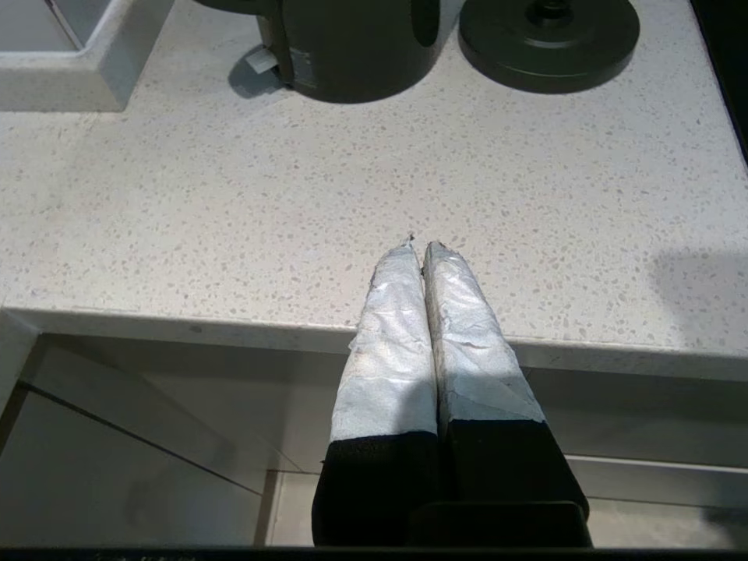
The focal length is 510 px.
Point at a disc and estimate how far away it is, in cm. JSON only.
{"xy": [549, 39], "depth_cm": 38.4}
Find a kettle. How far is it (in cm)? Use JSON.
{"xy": [351, 47], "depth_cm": 34.2}
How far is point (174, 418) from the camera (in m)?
0.597
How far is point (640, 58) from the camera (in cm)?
39.8
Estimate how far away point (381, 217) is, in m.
0.342
